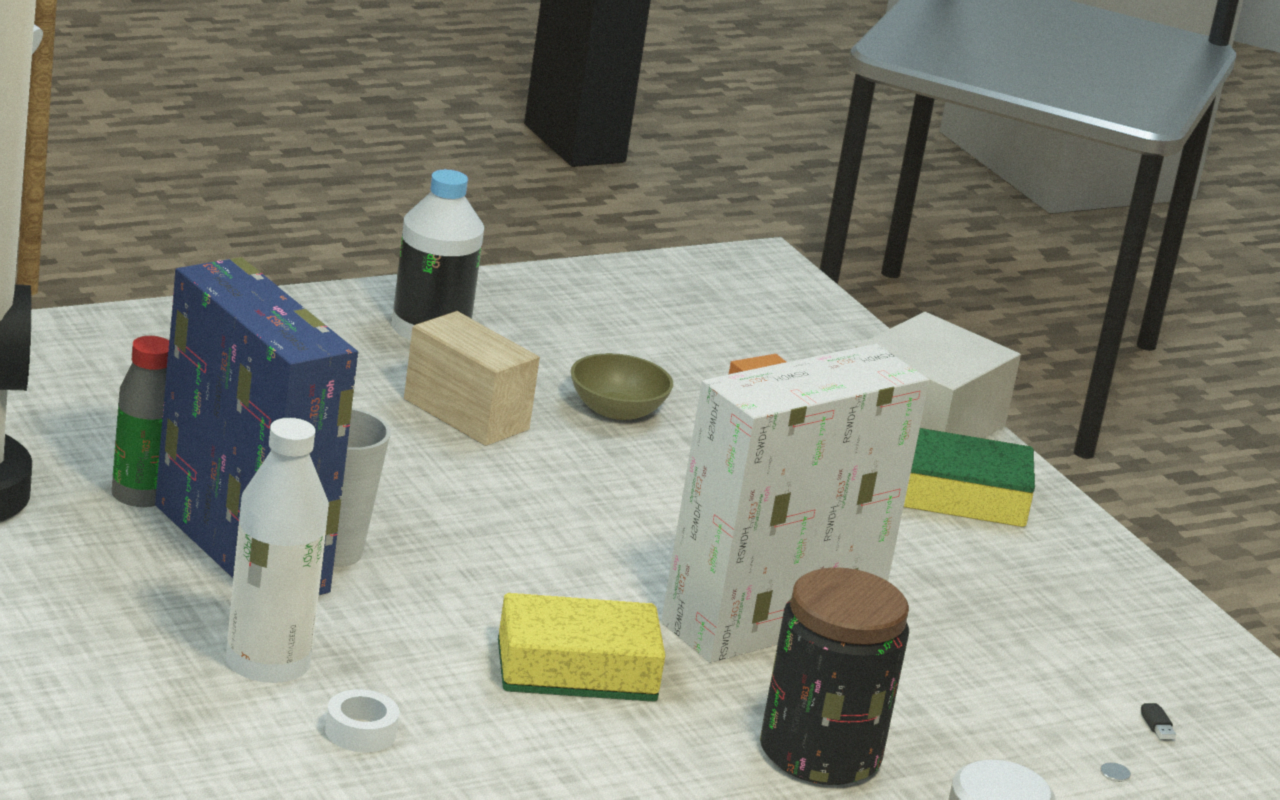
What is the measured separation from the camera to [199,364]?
2.387 metres

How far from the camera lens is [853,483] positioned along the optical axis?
2399mm

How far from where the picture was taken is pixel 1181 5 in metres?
4.930

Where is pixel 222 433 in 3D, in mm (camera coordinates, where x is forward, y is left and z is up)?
(2378, 302, -24)

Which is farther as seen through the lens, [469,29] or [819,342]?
[469,29]

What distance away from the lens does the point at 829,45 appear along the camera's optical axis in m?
5.520

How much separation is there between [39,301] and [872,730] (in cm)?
224.7

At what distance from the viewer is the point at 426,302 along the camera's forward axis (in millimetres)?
2769

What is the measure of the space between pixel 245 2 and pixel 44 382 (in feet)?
9.057

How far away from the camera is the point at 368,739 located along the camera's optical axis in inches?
87.56

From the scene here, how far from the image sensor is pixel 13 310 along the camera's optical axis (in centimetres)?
236.7

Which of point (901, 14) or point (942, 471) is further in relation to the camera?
point (901, 14)

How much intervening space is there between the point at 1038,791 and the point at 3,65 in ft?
2.759

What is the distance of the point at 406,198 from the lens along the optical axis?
4721mm

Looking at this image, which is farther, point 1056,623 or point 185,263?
point 185,263

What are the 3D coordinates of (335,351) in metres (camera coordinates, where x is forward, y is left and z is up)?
(2.309, 0.214, 0.034)

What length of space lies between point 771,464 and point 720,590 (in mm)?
103
